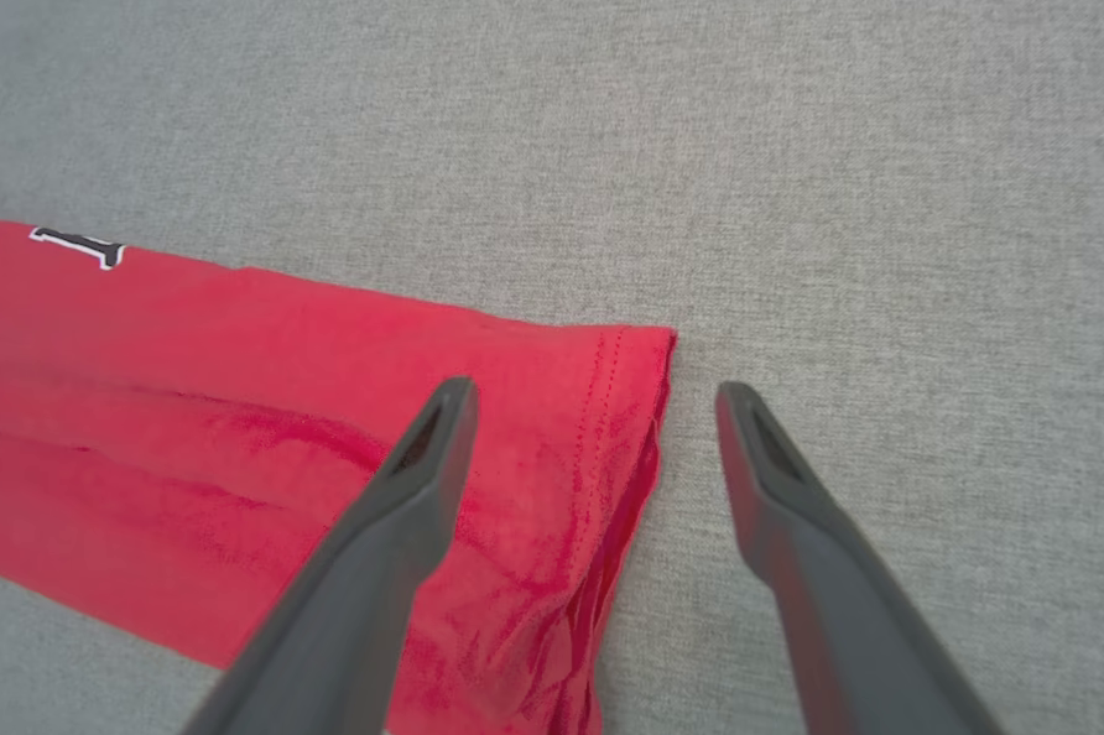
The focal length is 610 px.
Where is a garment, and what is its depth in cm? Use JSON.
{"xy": [163, 396], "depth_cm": 20.8}
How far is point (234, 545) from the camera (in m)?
0.193
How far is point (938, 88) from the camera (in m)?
0.165
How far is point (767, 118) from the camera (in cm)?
17.7
